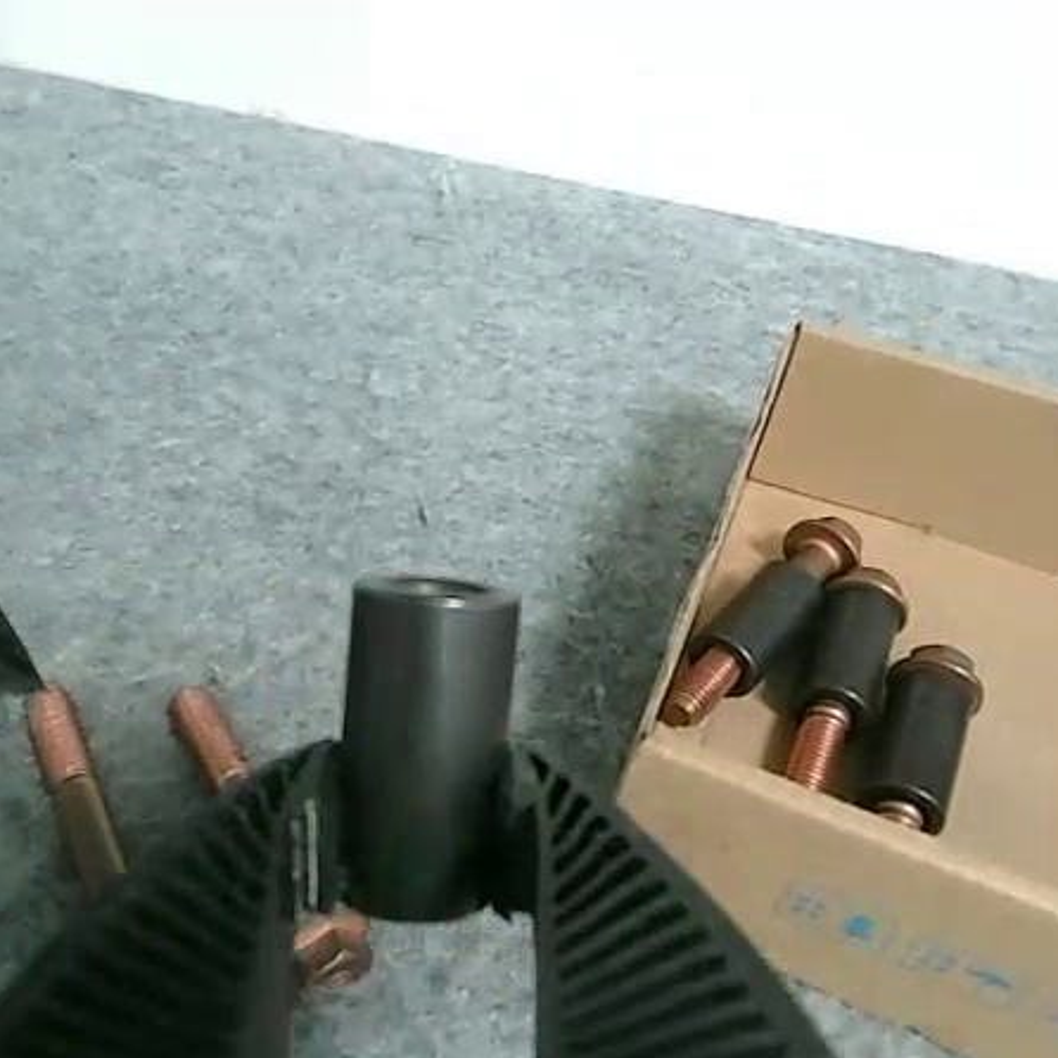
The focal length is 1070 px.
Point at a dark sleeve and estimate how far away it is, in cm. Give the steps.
Pixel: (428, 738)
Edges: (343, 743), (506, 755)
Size in the image = √((506 − 343)² + (755 − 743)²) = 163 px
Actual size ≈ 1.9 cm
Distance from the camera = focal length × actual size / size in the image = 1070 × 1.9 / 163 = 12.5 cm
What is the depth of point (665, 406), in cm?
33.5
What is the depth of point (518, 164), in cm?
44.2
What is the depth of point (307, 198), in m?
0.41
